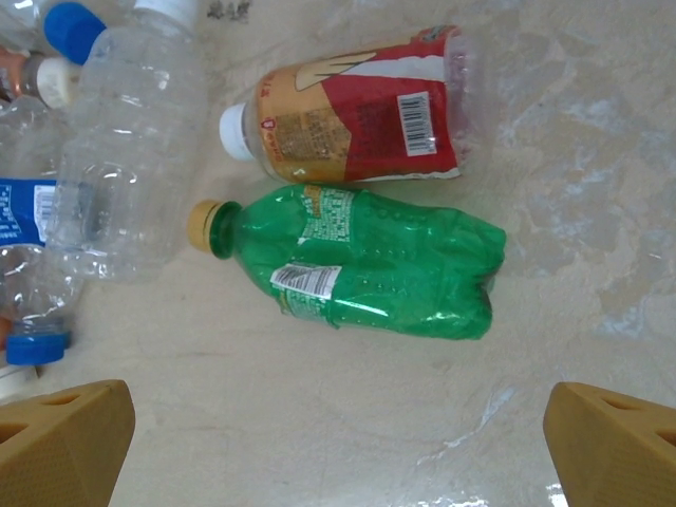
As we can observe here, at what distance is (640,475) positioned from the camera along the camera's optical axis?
0.066 m

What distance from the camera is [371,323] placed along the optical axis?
0.183 metres

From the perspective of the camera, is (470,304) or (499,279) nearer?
(470,304)

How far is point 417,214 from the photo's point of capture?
0.185 m

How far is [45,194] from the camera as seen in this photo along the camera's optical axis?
23.7 cm

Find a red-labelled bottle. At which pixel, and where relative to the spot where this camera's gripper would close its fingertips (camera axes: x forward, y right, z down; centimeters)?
[359, 105], offset (7.3, 0.9, -9.2)

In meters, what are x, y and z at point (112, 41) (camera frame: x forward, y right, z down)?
(0.209, -0.113, -0.106)

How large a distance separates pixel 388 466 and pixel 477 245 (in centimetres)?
13.0

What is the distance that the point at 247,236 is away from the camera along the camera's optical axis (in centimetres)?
21.1

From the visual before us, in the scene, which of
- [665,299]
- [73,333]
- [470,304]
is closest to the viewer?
[470,304]

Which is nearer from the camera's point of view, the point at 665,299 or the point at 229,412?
the point at 665,299

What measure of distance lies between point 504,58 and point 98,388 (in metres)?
0.225

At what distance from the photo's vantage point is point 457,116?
15.8 cm

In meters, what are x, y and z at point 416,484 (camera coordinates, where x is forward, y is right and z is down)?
(0.216, 0.042, 0.122)

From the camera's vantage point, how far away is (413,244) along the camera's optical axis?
178mm

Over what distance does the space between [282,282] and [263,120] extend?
7.4 cm

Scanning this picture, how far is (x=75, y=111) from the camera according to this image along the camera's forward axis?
0.210 metres

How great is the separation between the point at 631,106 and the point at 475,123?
94mm
